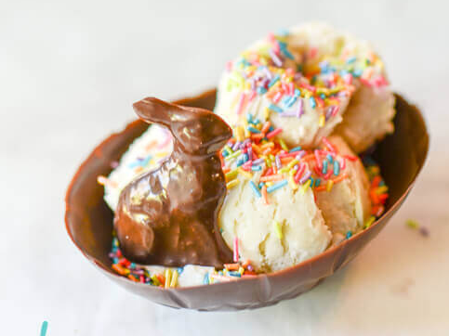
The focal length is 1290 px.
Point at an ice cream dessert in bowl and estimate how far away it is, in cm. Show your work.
Pixel: (250, 176)
Endpoints: (85, 254), (403, 101)
Apparent size = sqrt((403 - 85)^2 + (254 - 101)^2) = 353 px
Physical size: about 11.4 cm
Depth = focal length * physical size / apparent size = 1290 * 11.4 / 353 = 41.7 cm
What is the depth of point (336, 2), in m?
0.61
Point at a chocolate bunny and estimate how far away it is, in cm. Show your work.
Pixel: (177, 192)
Endpoints: (165, 264), (191, 109)
Apparent size = sqrt((191 - 165)^2 + (264 - 109)^2) = 157 px
Physical size: about 5.0 cm
Depth = focal length * physical size / apparent size = 1290 * 5.0 / 157 = 41.1 cm
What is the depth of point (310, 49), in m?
0.46
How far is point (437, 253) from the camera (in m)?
0.44
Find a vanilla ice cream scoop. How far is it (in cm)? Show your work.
Pixel: (310, 86)
Endpoints: (220, 77), (393, 99)
Apparent size = sqrt((393 - 220)^2 + (99 - 77)^2) = 174 px
Physical size: about 6.0 cm
Depth = focal length * physical size / apparent size = 1290 * 6.0 / 174 = 44.5 cm
